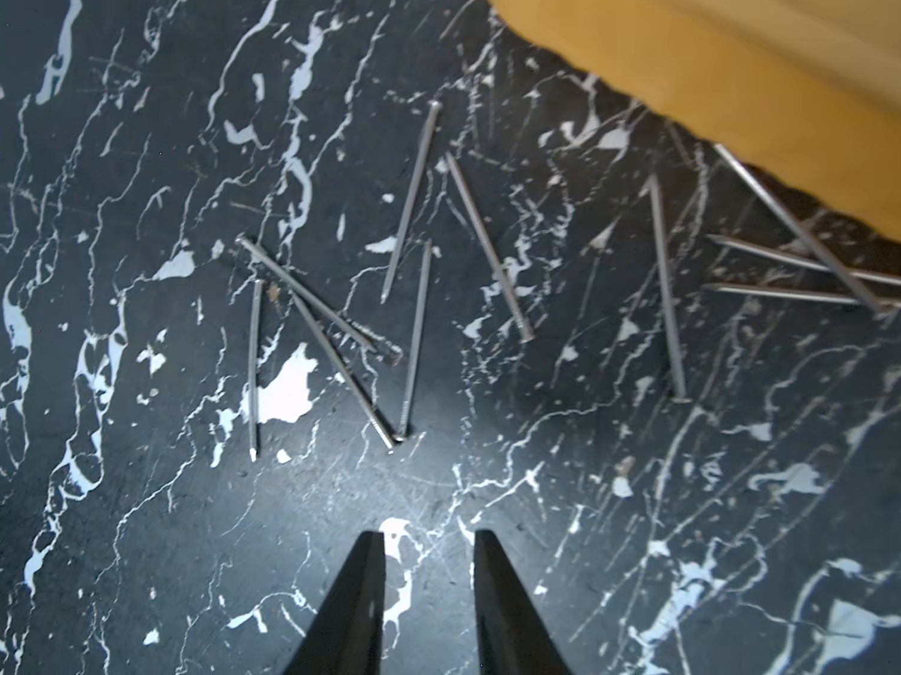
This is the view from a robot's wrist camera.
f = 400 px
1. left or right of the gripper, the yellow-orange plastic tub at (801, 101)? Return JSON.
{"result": "right"}
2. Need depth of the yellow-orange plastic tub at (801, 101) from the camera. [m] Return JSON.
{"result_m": 0.094}
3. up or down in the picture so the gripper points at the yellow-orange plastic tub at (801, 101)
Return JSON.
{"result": "up"}
